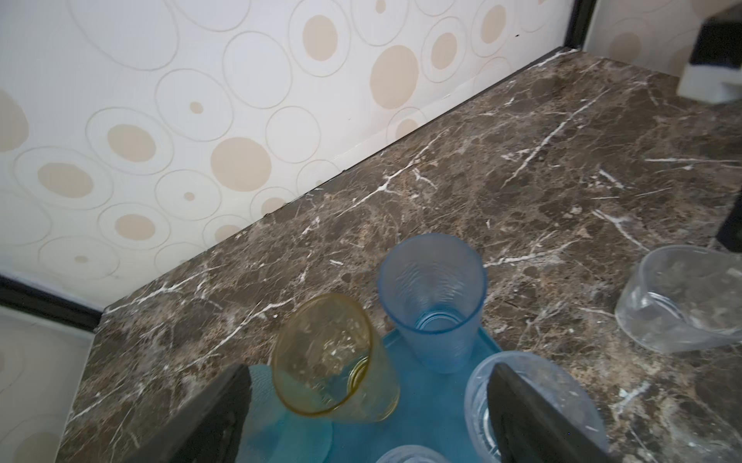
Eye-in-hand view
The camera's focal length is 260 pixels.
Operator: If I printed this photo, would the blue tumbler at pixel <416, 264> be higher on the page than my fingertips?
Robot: yes
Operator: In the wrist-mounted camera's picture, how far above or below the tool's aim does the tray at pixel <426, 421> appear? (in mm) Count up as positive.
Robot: -194
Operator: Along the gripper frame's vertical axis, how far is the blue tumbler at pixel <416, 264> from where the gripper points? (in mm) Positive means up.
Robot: -45
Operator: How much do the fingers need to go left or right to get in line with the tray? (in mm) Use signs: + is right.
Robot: 61
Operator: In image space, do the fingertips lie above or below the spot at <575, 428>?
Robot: above
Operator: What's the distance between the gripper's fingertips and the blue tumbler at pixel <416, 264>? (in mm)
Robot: 153
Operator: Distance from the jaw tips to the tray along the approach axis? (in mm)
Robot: 94
